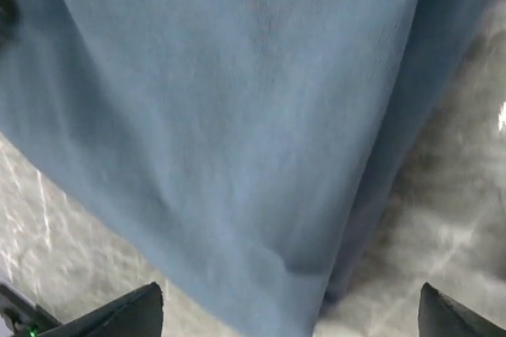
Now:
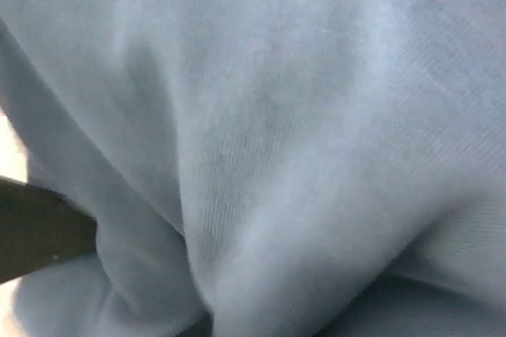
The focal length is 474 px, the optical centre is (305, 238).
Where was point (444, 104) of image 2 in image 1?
out of view
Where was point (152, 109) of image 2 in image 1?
out of view
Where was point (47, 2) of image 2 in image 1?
out of view
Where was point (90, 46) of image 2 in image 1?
out of view
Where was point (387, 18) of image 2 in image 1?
out of view
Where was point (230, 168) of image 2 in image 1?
out of view
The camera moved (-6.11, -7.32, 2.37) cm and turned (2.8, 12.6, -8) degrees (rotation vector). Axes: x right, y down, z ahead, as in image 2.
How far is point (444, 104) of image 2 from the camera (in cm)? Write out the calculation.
In image 1: out of view, so can't triangulate
Depth ≈ 8.2 cm
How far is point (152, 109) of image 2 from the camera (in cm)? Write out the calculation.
In image 1: out of view, so can't triangulate
Depth ≈ 12.2 cm
